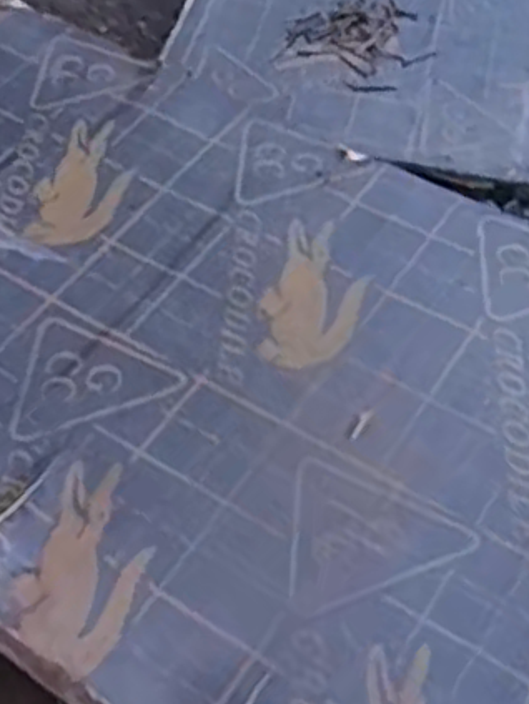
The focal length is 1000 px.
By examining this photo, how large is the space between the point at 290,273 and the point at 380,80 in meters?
0.359

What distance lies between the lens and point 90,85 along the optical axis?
0.713 m

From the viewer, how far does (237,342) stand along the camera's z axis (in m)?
0.565

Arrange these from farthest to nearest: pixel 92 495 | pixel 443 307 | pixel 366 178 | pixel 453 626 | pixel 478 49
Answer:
pixel 478 49 > pixel 366 178 > pixel 443 307 > pixel 92 495 > pixel 453 626

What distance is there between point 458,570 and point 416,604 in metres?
0.026

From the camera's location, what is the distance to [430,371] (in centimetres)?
54.6

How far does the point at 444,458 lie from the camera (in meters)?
0.512

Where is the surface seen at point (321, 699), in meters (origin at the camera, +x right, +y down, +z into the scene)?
(0.025, 0.148, 0.440)

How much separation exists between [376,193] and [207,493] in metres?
0.234

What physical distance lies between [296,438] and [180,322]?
10.4cm

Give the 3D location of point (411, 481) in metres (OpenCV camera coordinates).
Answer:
(0.074, 0.065, 0.504)

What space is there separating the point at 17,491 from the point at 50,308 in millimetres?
123

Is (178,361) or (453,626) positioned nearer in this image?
(453,626)

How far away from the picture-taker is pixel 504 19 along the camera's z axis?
930mm

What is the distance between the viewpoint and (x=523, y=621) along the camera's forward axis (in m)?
0.454

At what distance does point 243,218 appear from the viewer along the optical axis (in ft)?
2.065

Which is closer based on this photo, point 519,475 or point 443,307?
point 519,475

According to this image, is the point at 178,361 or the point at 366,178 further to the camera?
the point at 366,178

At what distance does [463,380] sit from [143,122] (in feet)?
0.978

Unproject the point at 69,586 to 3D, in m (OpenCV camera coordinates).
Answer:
(-0.092, 0.110, 0.483)

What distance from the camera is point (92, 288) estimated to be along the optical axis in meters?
0.599

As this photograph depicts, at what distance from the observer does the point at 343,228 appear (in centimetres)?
61.6

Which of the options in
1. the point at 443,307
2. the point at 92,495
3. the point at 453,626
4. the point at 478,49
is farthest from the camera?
the point at 478,49
